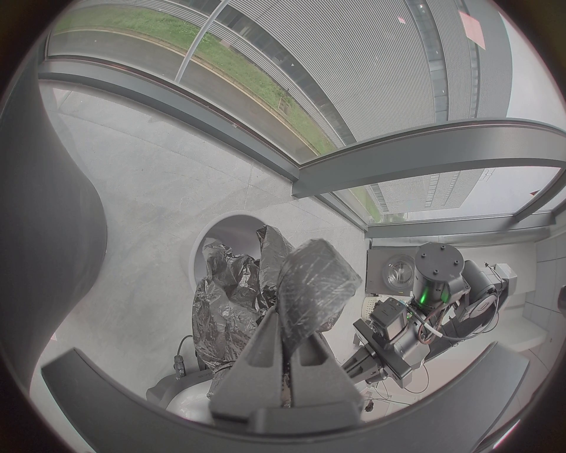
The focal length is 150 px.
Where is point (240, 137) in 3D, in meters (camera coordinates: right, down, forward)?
(-0.162, -0.338, 0.504)

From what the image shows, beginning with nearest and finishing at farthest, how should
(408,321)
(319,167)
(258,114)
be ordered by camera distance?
(408,321), (258,114), (319,167)

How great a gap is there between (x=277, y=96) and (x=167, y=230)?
21.15 inches

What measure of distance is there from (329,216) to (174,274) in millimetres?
956

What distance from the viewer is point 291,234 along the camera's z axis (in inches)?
29.99

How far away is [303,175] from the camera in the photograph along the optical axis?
2.391ft

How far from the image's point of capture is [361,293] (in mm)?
1711

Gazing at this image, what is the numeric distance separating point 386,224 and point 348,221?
0.588 metres

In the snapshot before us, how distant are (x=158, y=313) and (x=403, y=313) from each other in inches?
21.92

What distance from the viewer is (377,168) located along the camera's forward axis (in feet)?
1.667

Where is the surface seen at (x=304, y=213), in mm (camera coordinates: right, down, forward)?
(112, -86, 839)

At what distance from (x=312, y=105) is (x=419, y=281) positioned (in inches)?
22.29

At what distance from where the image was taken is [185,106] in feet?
1.146

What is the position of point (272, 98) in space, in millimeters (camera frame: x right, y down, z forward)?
(-39, -432, 409)

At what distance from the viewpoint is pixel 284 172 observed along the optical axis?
69.2 centimetres

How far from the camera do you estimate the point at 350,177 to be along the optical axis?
0.576 meters

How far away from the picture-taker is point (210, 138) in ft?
1.515

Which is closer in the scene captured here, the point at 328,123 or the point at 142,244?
the point at 142,244

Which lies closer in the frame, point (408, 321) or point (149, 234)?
point (408, 321)

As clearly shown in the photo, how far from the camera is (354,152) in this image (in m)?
0.578

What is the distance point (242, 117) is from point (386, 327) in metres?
0.691

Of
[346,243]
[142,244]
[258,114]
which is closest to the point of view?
[142,244]

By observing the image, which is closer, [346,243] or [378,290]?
[346,243]
